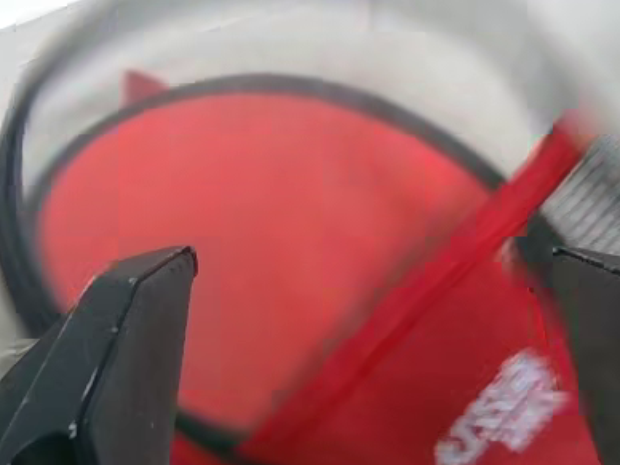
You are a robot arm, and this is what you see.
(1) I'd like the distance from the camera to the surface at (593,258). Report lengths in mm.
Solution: 93 mm, roughly.
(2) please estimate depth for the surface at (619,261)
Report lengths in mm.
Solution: Its depth is about 90 mm.
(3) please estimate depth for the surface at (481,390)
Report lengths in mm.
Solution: Depth: 148 mm.
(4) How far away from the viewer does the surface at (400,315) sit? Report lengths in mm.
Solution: Maybe 157 mm.
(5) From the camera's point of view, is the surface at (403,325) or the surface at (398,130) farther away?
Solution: The surface at (398,130), I'd say.
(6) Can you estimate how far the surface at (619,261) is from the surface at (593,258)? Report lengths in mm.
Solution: Roughly 4 mm.
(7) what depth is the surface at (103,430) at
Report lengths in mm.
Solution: Somewhere near 64 mm.
